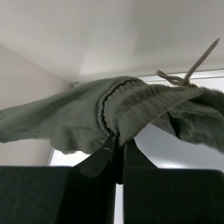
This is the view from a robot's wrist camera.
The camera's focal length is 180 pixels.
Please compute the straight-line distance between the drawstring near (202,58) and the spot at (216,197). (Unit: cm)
Roughly 49.7 cm.
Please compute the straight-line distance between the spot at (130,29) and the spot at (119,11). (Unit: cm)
Roughly 5.7 cm.
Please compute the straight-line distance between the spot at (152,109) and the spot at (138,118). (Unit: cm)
Roughly 1.2 cm.
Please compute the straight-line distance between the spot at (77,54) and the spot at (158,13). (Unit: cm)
Roughly 34.2 cm.
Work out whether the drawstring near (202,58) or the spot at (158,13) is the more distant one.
The drawstring near (202,58).
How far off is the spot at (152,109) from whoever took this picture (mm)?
Roughly 119 mm.
